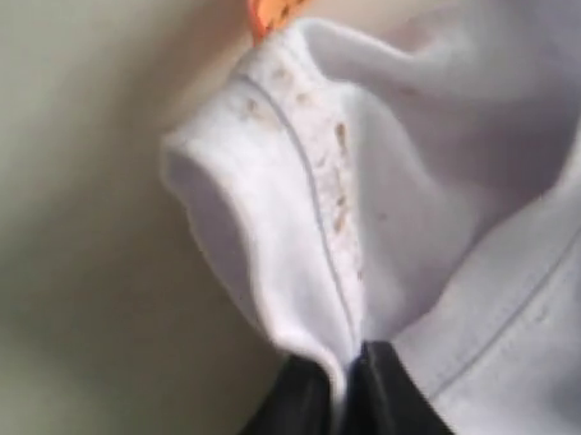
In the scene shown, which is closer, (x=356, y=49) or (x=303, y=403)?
(x=303, y=403)

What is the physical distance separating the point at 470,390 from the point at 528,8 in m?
0.082

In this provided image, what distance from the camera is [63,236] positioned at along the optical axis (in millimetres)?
125

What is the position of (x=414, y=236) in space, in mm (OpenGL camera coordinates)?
(26, -4, -132)

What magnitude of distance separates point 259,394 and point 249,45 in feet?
0.238

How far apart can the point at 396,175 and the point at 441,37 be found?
1.20 inches

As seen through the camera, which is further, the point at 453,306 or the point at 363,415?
the point at 453,306

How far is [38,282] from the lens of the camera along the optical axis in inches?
4.87

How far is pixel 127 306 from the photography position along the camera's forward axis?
0.126m

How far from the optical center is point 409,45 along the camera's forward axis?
0.434 ft

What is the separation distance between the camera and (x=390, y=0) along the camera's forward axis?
0.456 feet

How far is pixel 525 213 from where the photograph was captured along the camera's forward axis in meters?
0.131

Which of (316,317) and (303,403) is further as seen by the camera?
(316,317)

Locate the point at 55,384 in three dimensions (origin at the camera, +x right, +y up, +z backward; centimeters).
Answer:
(-4.4, -3.2, -12.3)

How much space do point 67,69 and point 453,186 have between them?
8.2 cm

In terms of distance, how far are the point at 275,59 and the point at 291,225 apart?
0.102 ft

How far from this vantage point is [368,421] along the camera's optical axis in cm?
8.9

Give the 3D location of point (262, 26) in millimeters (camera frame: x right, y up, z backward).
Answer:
(-5, 38, -127)

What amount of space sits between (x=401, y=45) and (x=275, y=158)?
4.2cm

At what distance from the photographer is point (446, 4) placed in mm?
136

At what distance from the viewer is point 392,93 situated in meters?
0.130
